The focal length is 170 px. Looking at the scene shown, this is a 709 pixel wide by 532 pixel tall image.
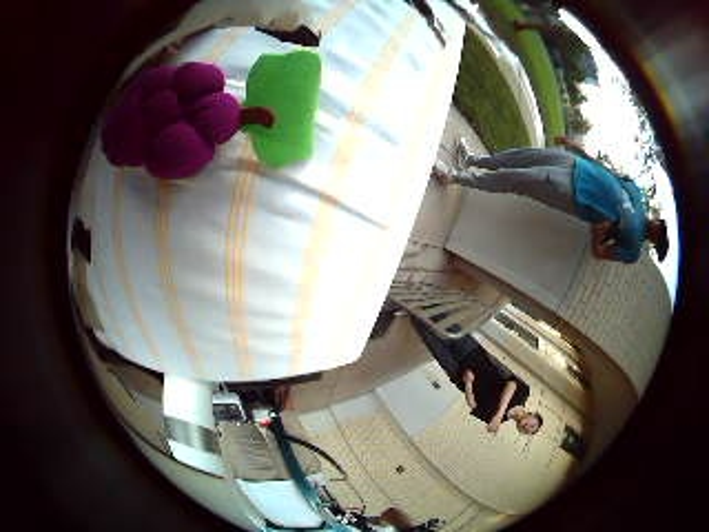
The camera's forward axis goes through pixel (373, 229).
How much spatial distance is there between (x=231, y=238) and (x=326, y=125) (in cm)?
10.7

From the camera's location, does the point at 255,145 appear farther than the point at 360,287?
No

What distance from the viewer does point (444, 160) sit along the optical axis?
116.7 cm

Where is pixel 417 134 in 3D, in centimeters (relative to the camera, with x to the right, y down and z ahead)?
(4.7, -11.1, 14.4)

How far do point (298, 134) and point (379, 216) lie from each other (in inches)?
3.97

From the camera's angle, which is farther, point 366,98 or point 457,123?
point 457,123

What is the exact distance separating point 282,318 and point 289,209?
105 millimetres

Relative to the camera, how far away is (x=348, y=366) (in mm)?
1615

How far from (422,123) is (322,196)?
0.13 meters

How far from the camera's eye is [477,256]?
1306 mm

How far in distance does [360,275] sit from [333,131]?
0.14 m

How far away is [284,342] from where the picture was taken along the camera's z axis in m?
0.15

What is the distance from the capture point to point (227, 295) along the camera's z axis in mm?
108

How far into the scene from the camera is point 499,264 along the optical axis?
114.7 cm

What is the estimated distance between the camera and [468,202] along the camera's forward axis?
1.40 m

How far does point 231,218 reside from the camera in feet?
0.31

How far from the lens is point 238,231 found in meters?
0.10

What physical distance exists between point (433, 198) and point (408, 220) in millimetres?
1211

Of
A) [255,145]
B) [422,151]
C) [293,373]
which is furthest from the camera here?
[293,373]

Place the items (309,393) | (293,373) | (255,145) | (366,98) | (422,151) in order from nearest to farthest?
(255,145) → (366,98) → (422,151) → (293,373) → (309,393)

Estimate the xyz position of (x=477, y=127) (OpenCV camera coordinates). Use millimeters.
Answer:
(1023, -1125, 1206)

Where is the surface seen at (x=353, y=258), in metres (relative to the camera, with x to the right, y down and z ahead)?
(-0.017, 0.013, 0.161)

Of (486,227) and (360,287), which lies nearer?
(360,287)
